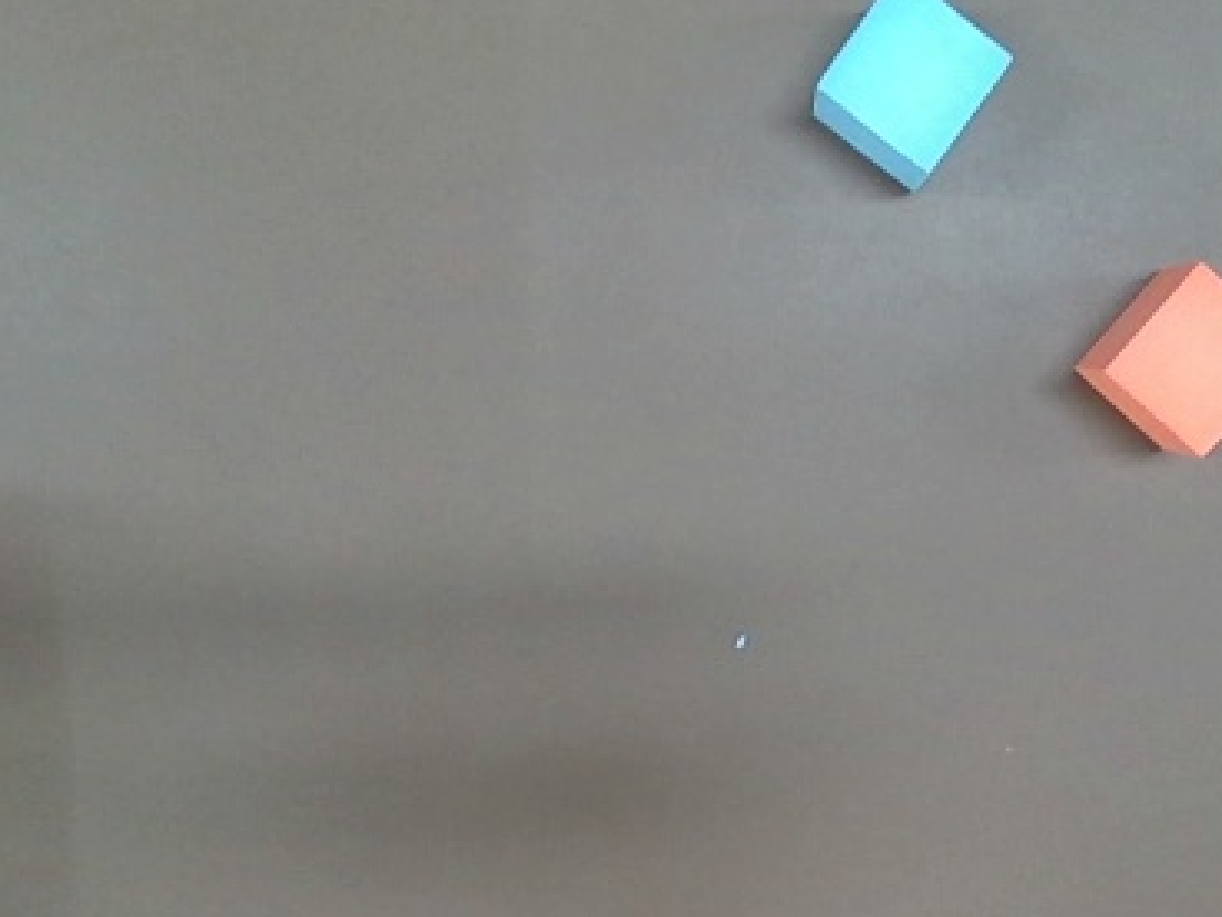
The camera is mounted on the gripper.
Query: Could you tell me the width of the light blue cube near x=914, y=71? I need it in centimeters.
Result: roughly 5.8 cm
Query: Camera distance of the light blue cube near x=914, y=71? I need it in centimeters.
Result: Around 53.8 cm.
